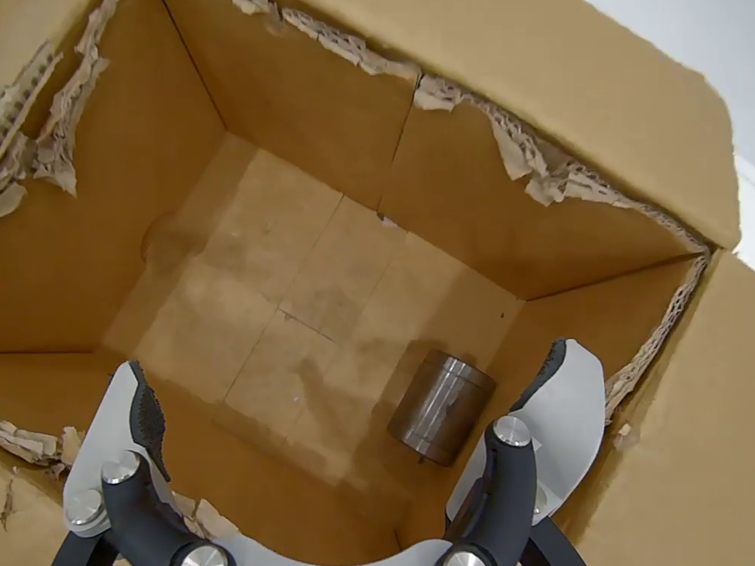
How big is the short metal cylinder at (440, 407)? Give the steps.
Actual span ≈ 7.0 cm
Endpoints: (416, 451), (465, 363)
Apparent span = √((465 - 416)² + (451 - 363)²) = 101 px
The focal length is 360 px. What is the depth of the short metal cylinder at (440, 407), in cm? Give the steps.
Depth = focal length × actual span / apparent span = 360 × 7.0 / 101 = 25.0 cm
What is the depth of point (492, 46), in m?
0.15
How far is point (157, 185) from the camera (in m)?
0.26
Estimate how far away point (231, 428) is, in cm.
29.3
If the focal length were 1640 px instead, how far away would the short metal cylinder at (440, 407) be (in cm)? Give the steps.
Depth = focal length × actual span / apparent span = 1640 × 7.0 / 101 = 113.7 cm
